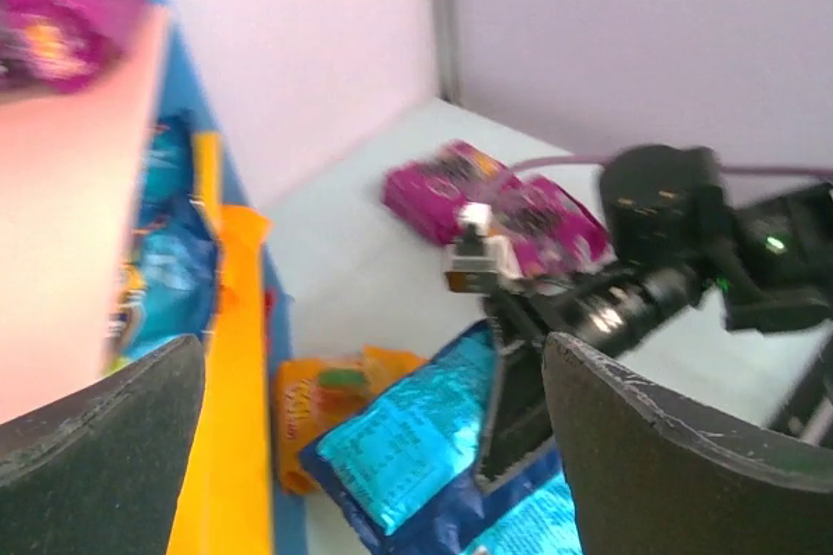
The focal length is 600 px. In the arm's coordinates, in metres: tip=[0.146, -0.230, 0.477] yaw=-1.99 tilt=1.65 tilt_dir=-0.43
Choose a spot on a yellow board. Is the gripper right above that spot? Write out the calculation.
Yellow board: at (225, 467)
Where the gripper would land: (404, 473)
Gap right in the picture ≈ -0.167 m
Gap up in the picture ≈ 0.131 m
Picture right, in the arm's axes = (cos(yaw), sin(yaw)) = (cos(-1.99), sin(-1.99)) = (-0.407, -0.913)
Picture up, in the arm's axes = (-sin(yaw), cos(yaw)) = (0.913, -0.407)
Move = gap right · picture right + gap up · picture up = -0.167 · (-0.407, -0.913) + 0.131 · (0.913, -0.407) = (0.188, 0.099) m
New position = tip + move = (0.146, -0.230) + (0.188, 0.099) = (0.334, -0.131) m
Length of the move = √(0.188² + 0.099²) = 0.212 m
Lined up (within 0.02 m)? 0.212 ≥ 0.02, so no
